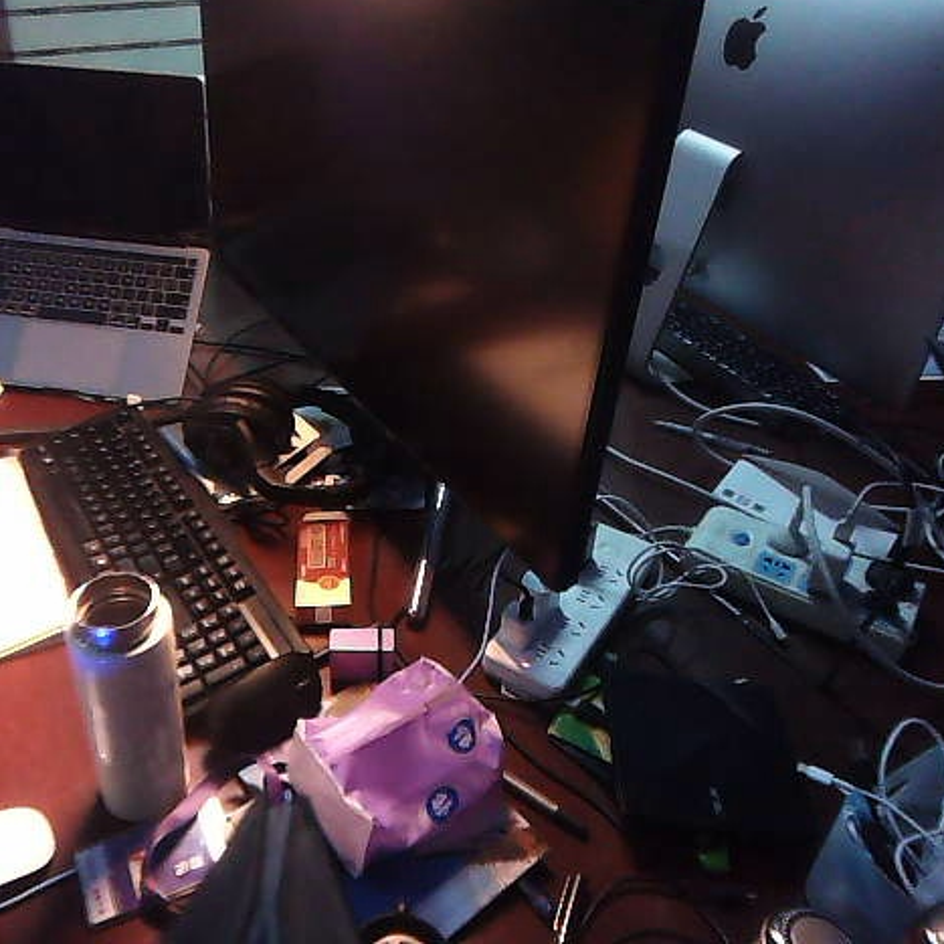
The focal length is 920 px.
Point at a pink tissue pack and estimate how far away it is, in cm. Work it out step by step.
Pixel: (403, 765)
Edge pixels: (358, 703), (435, 845)
Apparent size = √((435 - 358)² + (845 - 703)²) = 162 px
Actual size ≈ 10.9 cm
Distance from the camera = focal length · actual size / apparent size = 920 · 10.9 / 162 = 61.9 cm
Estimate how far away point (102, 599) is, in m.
0.604
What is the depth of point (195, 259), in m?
1.198
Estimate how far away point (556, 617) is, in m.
0.834
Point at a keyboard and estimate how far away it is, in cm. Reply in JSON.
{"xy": [164, 528], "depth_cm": 91.4}
